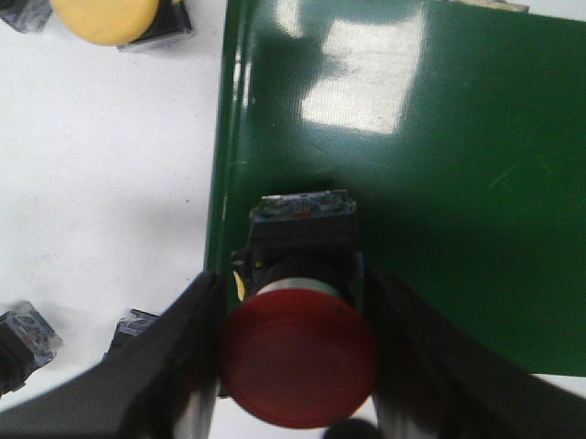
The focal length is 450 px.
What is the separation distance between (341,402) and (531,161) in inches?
5.06

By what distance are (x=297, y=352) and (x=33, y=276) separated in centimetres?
22.3

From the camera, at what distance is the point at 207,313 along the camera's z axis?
102 mm

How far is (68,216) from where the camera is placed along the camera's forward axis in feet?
0.831

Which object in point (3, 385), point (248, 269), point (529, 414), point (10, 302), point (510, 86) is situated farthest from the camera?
point (10, 302)

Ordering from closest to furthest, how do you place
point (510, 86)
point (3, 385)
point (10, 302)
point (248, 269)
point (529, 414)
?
point (529, 414), point (248, 269), point (510, 86), point (3, 385), point (10, 302)

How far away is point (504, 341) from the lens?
198 millimetres

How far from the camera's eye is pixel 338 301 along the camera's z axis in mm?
101

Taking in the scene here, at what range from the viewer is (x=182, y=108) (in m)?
0.240

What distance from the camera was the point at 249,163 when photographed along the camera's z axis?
0.176 m

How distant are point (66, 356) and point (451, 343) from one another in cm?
26.4

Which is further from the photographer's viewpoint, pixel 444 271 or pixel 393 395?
pixel 444 271

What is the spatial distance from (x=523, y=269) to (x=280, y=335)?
135 millimetres

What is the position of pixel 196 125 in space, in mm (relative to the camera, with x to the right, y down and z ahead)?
(-53, -40, 243)

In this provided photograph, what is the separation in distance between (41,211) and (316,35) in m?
0.185

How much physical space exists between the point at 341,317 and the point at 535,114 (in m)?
0.126

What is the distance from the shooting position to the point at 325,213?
0.143 m

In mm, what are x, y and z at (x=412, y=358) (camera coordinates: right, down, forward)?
(23, 31, 87)

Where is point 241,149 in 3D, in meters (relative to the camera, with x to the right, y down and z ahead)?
(-0.020, -0.019, 0.175)

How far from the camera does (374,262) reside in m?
0.188

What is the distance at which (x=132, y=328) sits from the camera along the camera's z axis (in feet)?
0.822

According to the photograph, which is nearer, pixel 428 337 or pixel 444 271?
pixel 428 337
